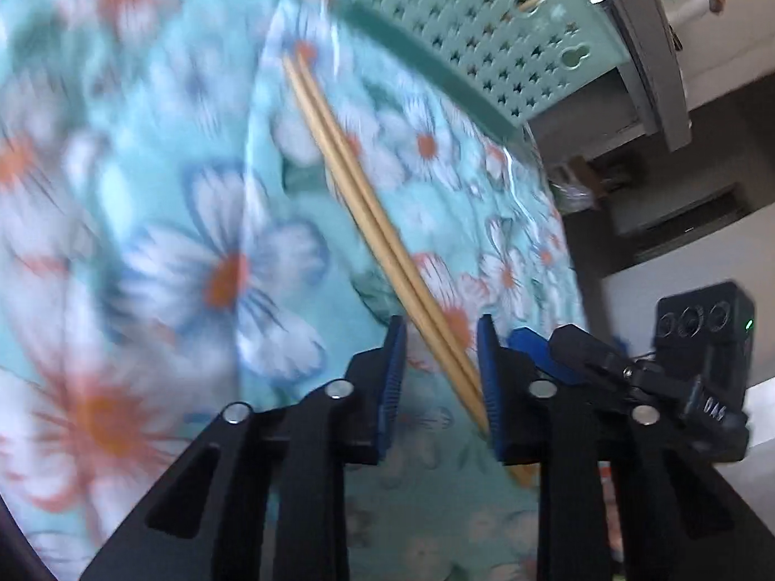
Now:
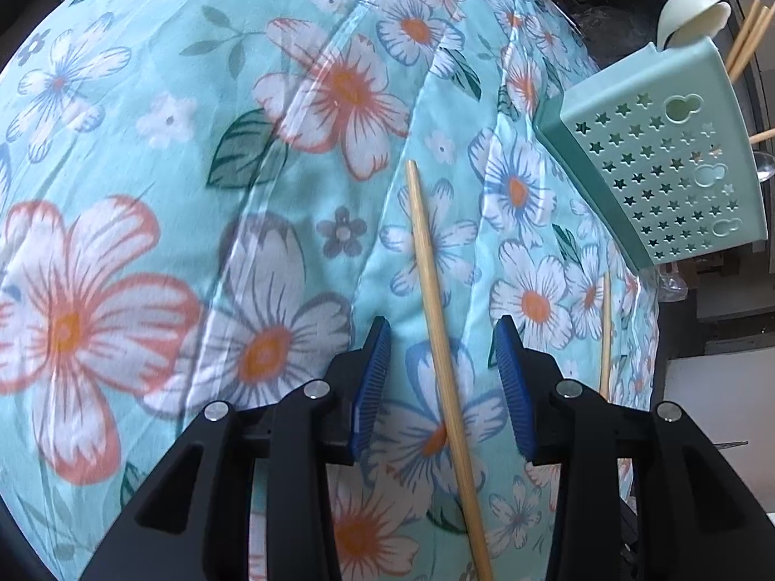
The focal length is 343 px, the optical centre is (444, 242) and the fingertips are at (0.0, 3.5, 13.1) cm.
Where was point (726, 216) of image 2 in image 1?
[570, 43]
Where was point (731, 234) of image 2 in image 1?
[585, 63]
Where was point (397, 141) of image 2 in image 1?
[166, 15]
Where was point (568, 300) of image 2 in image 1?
[389, 139]
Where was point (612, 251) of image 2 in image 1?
[451, 110]
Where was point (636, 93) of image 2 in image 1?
out of view
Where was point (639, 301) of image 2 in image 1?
[514, 172]
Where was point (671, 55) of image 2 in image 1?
out of view
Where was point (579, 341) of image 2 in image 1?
[422, 186]
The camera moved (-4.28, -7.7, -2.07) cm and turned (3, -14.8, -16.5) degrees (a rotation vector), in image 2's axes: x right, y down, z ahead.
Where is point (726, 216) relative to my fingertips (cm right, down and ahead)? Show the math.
Match in image 1: (570, 43)
Lens distortion: too large to triangulate
Depth by eye ≈ 20.3 cm
Right of the camera ≈ 22.5 cm
Down from the camera ≈ -2.1 cm
From the fingertips = (right, down, depth) - fingertips = (22.5, -2.1, 20.3) - (0.0, 3.5, 13.1) = (22.5, -5.6, 7.2) cm
Between the fingers? no
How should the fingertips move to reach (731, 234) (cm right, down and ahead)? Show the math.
Match in image 1: (585, 63)
Lens distortion: too large to triangulate
Depth by eye ≈ 21.2 cm
Right of the camera ≈ 24.1 cm
Down from the camera ≈ -0.7 cm
From the fingertips = (right, down, depth) - fingertips = (24.1, -0.7, 21.2) - (0.0, 3.5, 13.1) = (24.1, -4.2, 8.1) cm
Between the fingers? no
